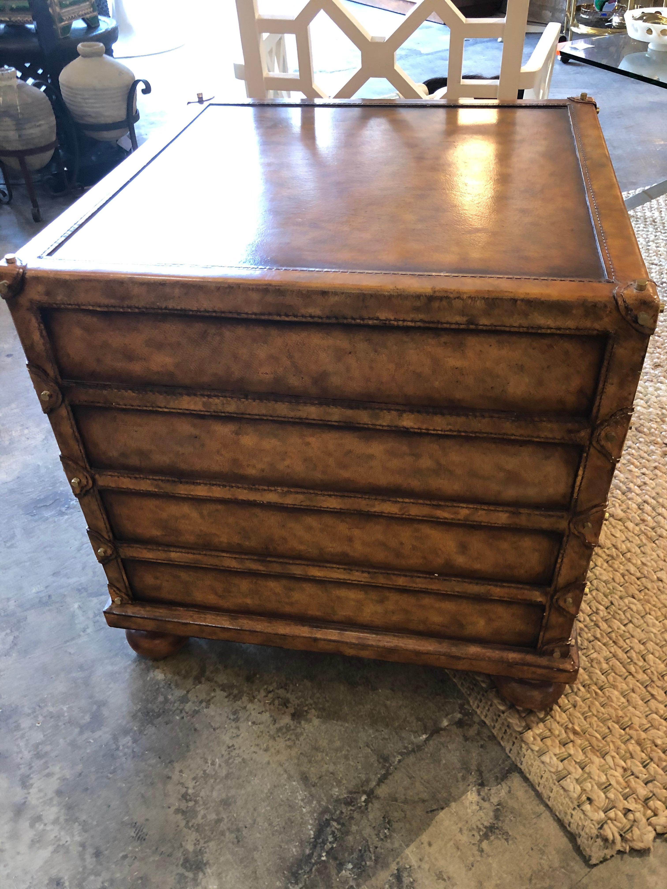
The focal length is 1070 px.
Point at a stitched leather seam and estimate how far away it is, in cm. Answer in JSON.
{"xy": [365, 273], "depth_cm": 115.9}
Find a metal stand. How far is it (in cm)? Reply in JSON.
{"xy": [128, 116], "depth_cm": 298.2}
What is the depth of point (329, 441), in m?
1.25
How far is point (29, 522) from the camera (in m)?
1.81
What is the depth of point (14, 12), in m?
3.02
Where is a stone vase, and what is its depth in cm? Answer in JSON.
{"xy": [97, 90], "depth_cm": 287.5}
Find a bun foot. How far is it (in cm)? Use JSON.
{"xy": [528, 691], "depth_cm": 141.1}
